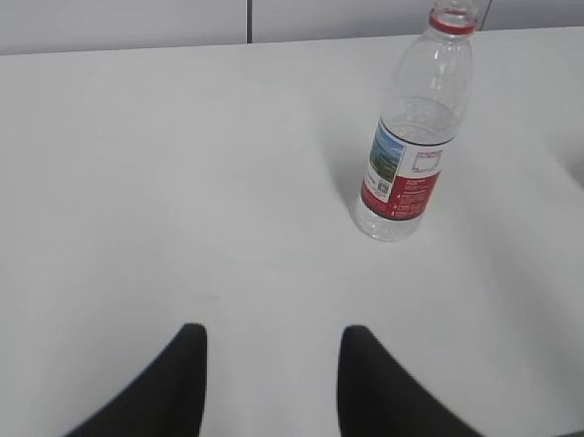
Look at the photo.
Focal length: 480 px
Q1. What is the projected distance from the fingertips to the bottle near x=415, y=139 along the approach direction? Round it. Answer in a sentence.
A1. Measured along the approach axis, the fingertips are short of the bottle near x=415, y=139 by 26 cm.

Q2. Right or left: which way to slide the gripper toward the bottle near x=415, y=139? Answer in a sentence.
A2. The bottle near x=415, y=139 lies to the gripper's right.

